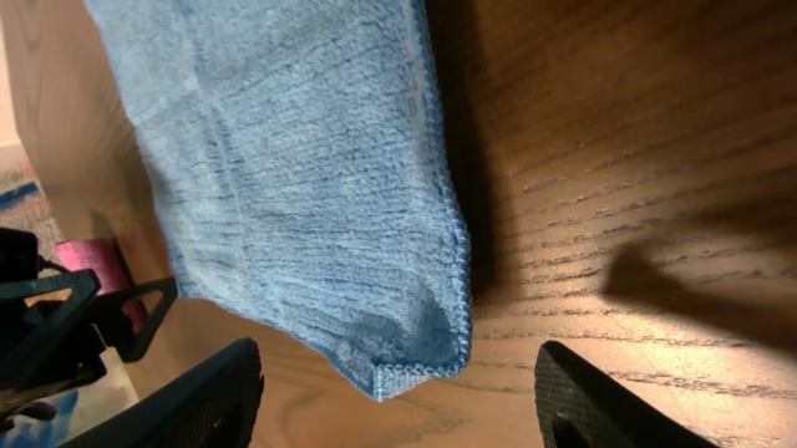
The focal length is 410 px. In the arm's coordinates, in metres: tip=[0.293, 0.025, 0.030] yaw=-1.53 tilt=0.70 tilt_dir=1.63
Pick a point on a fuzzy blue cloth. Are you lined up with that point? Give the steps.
Fuzzy blue cloth: pixel (280, 98)
Where the gripper would land if lowered straight down: (467, 306)
Offset right in the picture ≈ -0.095 m
Offset up in the picture ≈ 0.048 m
Picture right, in the arm's axes = (cos(yaw), sin(yaw)) = (cos(-1.53), sin(-1.53)) = (0.041, -0.999)
Picture up, in the arm's axes = (-sin(yaw), cos(yaw)) = (0.999, 0.041)
Move = offset right × picture right + offset up × picture up = -0.095 × (0.041, -0.999) + 0.048 × (0.999, 0.041) = (0.044, 0.097) m
Goal = tip + move = (0.293, 0.025) + (0.044, 0.097) = (0.337, 0.122) m
Distance to move = √(0.044² + 0.097²) = 0.107 m
Lined up (within 0.02 m)? 0.107 ≥ 0.02, so no
